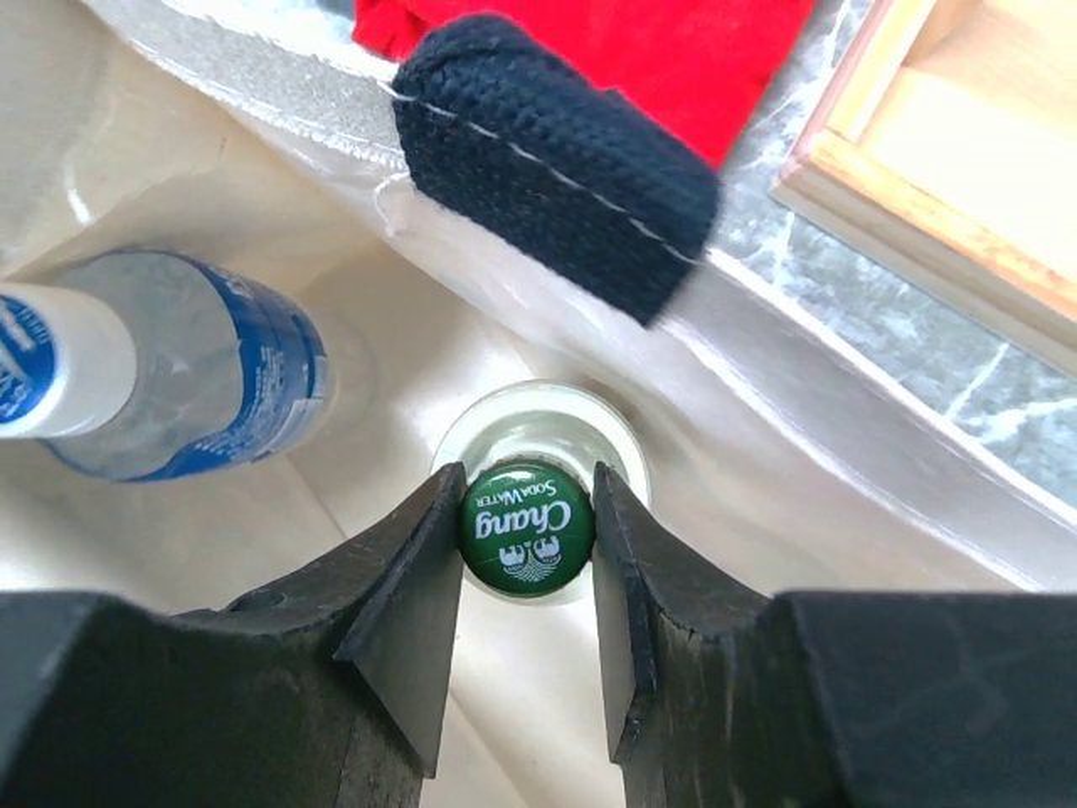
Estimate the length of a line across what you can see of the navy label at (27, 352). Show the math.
Physical size ~ 2.0 cm
Edges: (27, 307), (27, 413)
Apparent size = 413 - 307 = 106 px
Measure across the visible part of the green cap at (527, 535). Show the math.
Physical size ~ 2.6 cm
Edges: (527, 462), (527, 596)
Apparent size = 596 - 462 = 134 px
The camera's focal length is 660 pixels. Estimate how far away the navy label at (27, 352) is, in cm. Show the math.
Distance = focal length * physical size / apparent size = 660 * 2.0 / 106 = 12.5 cm
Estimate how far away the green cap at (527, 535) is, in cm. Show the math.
Distance = focal length * physical size / apparent size = 660 * 2.6 / 134 = 12.8 cm
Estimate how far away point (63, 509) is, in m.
0.168
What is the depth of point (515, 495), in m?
0.130
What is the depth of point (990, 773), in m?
0.028
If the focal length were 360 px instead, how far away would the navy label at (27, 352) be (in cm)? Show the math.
Distance = focal length * physical size / apparent size = 360 * 2.0 / 106 = 6.8 cm
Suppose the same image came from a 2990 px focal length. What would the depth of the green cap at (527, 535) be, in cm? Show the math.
Distance = focal length * physical size / apparent size = 2990 * 2.6 / 134 = 58.0 cm
